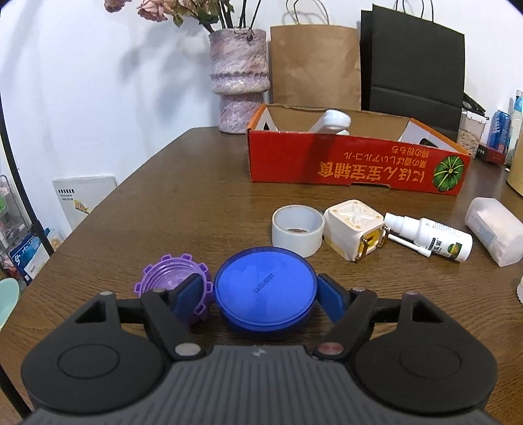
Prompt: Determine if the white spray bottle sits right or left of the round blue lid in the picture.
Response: right

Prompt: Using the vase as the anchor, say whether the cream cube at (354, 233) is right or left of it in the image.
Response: right

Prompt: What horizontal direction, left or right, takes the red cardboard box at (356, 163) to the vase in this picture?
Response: left

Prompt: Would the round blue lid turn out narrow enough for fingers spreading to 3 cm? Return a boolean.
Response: false

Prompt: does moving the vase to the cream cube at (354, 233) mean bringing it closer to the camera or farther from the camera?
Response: closer

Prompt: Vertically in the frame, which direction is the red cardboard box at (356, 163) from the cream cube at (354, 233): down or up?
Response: up

